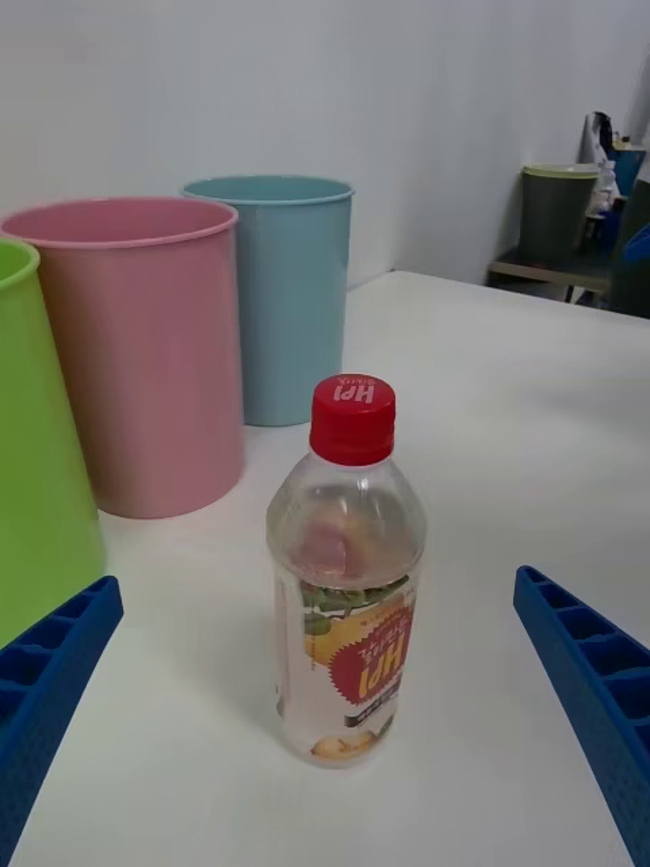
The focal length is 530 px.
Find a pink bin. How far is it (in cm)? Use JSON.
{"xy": [133, 346], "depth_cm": 35.5}
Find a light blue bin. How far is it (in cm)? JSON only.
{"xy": [285, 291], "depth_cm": 47.6}
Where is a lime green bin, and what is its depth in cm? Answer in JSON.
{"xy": [33, 461], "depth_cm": 29.0}
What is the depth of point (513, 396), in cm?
62.8
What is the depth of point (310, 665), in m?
0.235
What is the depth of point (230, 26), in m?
0.552
